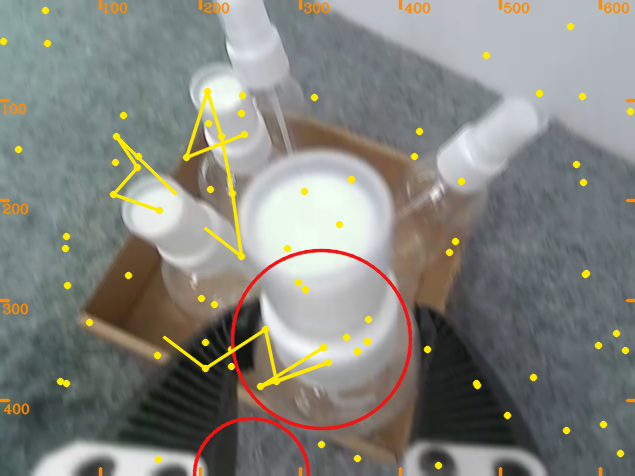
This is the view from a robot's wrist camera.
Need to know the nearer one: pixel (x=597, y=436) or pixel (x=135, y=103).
pixel (x=597, y=436)
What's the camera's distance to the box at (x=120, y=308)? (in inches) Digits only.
10.5
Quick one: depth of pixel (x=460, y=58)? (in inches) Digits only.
16.3
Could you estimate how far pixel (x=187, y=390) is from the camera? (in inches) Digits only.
3.7
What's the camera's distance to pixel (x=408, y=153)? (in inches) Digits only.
15.2
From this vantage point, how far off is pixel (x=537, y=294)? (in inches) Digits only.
13.3
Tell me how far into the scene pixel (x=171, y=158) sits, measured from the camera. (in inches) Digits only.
14.0
